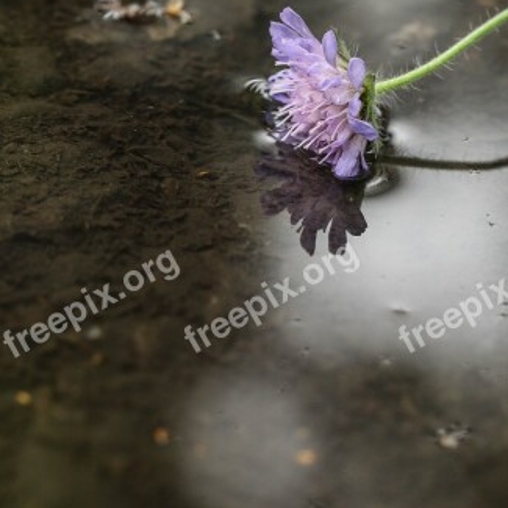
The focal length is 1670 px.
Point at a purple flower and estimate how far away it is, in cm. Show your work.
Position in the image: (321, 97)
Edge pixels: (283, 10), (355, 175)
Size in the image = sqrt((355 - 283)^2 + (175 - 10)^2) = 180 px
Physical size ≈ 3.1 cm
Distance = focal length * physical size / size in the image = 1670 * 3.1 / 180 = 28.8 cm
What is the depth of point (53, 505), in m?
0.244
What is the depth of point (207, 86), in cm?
29.9
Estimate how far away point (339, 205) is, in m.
0.285
